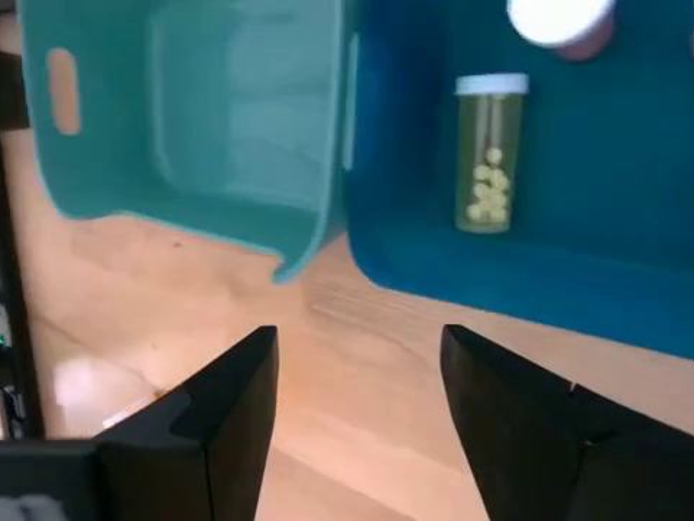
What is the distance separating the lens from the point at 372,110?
0.174 meters

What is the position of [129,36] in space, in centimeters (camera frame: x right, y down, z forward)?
(-13.5, -13.8, 27.8)

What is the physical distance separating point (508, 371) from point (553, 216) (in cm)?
14.1

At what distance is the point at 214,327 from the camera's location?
333mm

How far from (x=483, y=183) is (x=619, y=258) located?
61 millimetres

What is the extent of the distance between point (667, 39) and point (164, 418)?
0.202 meters

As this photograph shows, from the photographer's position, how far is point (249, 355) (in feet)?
0.281

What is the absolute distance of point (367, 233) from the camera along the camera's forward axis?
187mm

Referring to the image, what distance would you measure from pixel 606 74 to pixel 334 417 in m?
0.228

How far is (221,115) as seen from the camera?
28.0cm

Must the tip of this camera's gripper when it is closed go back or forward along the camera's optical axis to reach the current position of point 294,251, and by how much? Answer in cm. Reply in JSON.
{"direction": "forward", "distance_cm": 10.4}

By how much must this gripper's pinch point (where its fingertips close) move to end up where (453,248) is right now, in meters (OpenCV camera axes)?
(0.043, -0.024, 0.094)

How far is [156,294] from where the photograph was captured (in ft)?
1.180

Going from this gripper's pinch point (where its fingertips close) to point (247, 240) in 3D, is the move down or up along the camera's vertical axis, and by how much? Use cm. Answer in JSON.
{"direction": "up", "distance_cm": 2.9}

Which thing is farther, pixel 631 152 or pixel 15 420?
pixel 15 420

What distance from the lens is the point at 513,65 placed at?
0.648ft

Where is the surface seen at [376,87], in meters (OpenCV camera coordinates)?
(0.010, -0.063, 0.172)

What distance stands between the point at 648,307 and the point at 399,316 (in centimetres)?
11.7

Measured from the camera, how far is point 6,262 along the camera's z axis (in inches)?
18.26

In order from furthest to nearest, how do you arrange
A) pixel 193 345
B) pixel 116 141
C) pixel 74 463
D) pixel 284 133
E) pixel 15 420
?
pixel 15 420 → pixel 193 345 → pixel 116 141 → pixel 284 133 → pixel 74 463

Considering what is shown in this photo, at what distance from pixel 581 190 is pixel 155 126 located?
0.257 m

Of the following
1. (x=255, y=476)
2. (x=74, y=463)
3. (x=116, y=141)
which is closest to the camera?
(x=74, y=463)

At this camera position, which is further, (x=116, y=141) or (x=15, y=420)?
(x=15, y=420)

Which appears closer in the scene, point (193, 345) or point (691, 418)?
point (691, 418)

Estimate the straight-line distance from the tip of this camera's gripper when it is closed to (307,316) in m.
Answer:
0.179

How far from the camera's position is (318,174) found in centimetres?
25.5

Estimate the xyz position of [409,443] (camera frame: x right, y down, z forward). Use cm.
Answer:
(3.5, 10.5, 26.9)
